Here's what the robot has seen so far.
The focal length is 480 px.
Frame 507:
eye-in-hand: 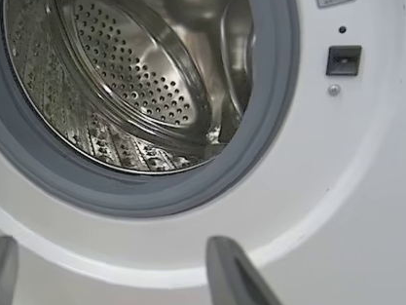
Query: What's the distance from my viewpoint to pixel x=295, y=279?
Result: 47.4 cm
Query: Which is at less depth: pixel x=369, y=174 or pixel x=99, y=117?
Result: pixel x=369, y=174
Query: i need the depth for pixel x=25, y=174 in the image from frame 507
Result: 53.1 cm
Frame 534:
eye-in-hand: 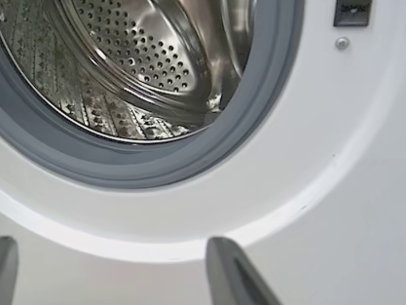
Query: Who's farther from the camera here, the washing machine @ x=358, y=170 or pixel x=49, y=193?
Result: pixel x=49, y=193
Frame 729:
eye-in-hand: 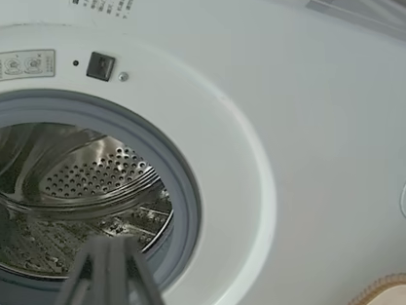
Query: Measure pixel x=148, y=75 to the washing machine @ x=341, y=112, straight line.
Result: 18.5 cm
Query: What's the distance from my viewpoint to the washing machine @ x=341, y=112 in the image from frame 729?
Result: 49.5 cm
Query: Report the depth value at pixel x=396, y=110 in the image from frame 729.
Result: 50.7 cm
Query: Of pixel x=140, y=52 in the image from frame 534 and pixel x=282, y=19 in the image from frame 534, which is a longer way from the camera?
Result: pixel x=140, y=52 in the image from frame 534
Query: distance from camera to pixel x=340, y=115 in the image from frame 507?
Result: 41.9 cm
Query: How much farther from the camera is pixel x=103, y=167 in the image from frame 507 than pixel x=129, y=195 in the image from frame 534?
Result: 7.9 cm
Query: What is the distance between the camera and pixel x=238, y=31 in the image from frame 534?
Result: 78.0 cm
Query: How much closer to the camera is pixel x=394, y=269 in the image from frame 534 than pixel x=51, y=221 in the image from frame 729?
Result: 50.5 cm
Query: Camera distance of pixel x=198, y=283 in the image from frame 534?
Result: 50.4 cm
